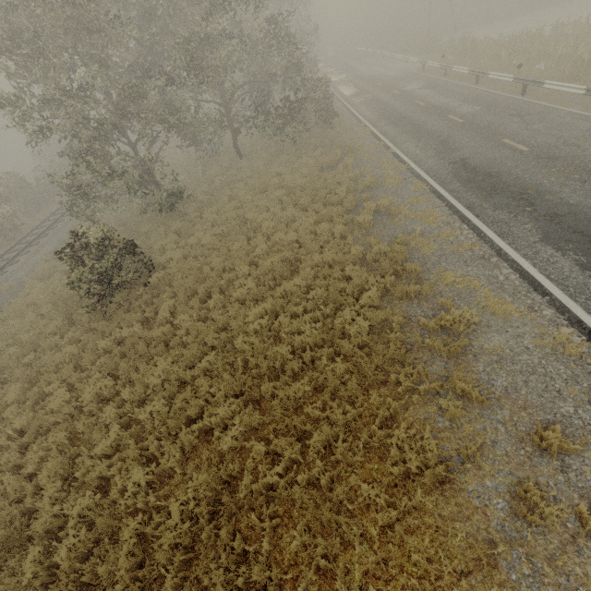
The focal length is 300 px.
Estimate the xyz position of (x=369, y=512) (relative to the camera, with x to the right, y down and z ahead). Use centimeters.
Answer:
(124, 361, 492)

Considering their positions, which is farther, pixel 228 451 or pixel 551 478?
pixel 228 451

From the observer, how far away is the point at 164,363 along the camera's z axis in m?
7.88

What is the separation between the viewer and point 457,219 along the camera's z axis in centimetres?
970

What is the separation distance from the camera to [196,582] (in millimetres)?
4852

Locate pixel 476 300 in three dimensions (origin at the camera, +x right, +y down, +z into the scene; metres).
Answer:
(4.43, 0.12, 7.21)

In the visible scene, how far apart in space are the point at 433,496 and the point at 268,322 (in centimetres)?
545

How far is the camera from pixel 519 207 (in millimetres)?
9000

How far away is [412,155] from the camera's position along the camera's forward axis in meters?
14.0

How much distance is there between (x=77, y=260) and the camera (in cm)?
1027

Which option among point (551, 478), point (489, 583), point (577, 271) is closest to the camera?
point (489, 583)

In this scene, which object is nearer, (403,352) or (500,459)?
(500,459)

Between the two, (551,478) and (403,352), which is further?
(403,352)

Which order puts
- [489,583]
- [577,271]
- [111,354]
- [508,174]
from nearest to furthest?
[489,583] → [577,271] → [111,354] → [508,174]

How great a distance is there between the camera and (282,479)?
17.3 ft

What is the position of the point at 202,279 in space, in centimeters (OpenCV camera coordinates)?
(-342, -60, 1090)

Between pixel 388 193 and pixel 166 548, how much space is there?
500 inches

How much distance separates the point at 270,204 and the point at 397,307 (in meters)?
8.83

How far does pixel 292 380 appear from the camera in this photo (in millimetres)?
7160

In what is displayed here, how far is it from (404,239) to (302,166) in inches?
379

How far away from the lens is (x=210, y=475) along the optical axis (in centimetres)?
561

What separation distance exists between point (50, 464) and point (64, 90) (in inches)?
475

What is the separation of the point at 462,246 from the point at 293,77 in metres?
15.7
